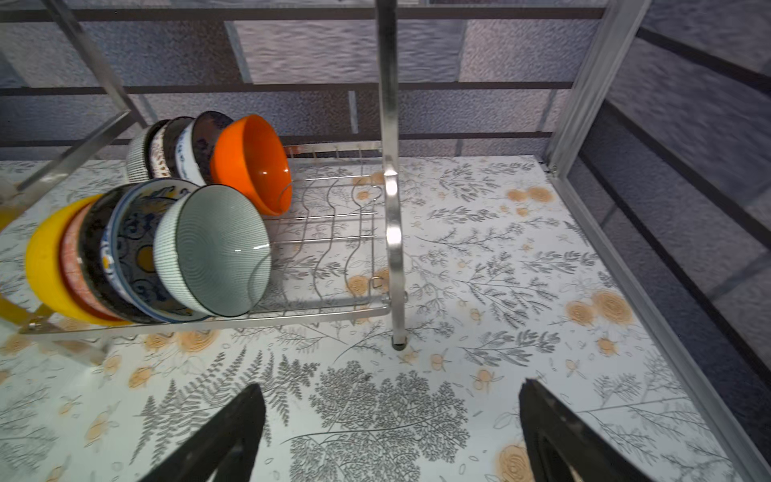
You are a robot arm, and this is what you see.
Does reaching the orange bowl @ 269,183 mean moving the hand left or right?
Left
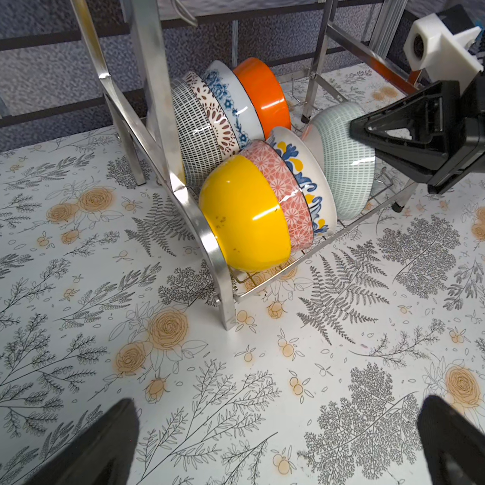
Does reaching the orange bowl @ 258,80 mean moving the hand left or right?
Left
